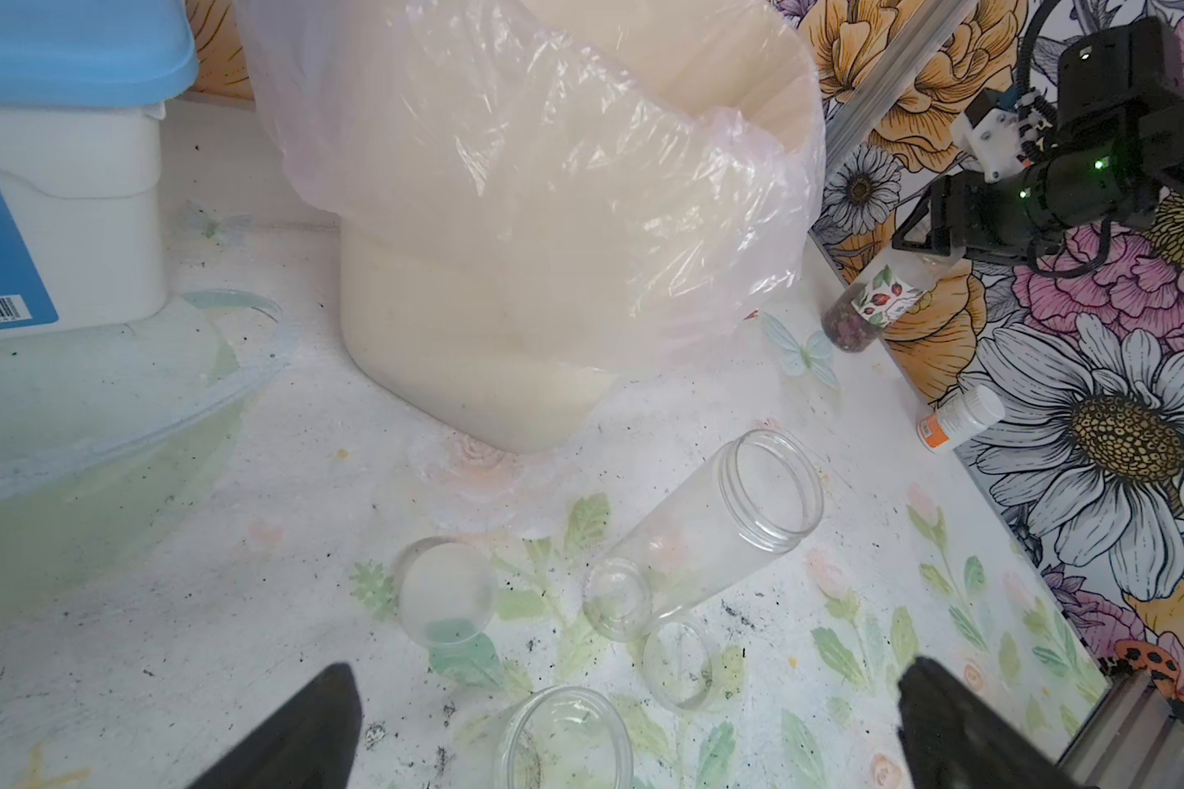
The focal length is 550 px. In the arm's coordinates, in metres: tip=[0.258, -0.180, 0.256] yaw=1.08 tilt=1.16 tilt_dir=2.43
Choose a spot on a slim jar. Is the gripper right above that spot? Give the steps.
Slim jar: at (745, 508)
Going straight down, the gripper lands at: (416, 780)
Error right in the image: about 0.093 m
Error up in the image: about 0.086 m
Image right, in the arm's axes = (cos(yaw), sin(yaw)) = (cos(1.08), sin(1.08)) = (0.471, 0.882)
Image up, in the arm's axes = (-sin(yaw), cos(yaw)) = (-0.882, 0.471)
Move = error right * image right + error up * image up = 0.093 * (0.471, 0.882) + 0.086 * (-0.882, 0.471) = (-0.032, 0.123) m
New position = tip + move = (0.258, -0.180) + (-0.032, 0.123) = (0.226, -0.057) m
Distance to move = sqrt((-0.032)^2 + 0.123^2) = 0.127 m
Lined up (within 0.02 m)? 0.127 >= 0.02, so no
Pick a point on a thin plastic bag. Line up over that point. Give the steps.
Thin plastic bag: at (537, 96)
Going straight down, the gripper lands at: (416, 780)
Error right in the image: about -0.035 m, after correcting for the viewing angle (in raw pixels, the point is right of the landing spot)
Error up in the image: about 0.171 m
Image right, in the arm's axes = (cos(yaw), sin(yaw)) = (cos(1.08), sin(1.08)) = (0.471, 0.882)
Image up, in the arm's axes = (-sin(yaw), cos(yaw)) = (-0.882, 0.471)
Move = error right * image right + error up * image up = -0.035 * (0.471, 0.882) + 0.171 * (-0.882, 0.471) = (-0.167, 0.050) m
New position = tip + move = (0.258, -0.180) + (-0.167, 0.050) = (0.091, -0.130) m
Distance to move = sqrt((-0.167)^2 + 0.050^2) = 0.174 m
Lined up to begin with (within 0.02 m)? 0.174 >= 0.02, so no
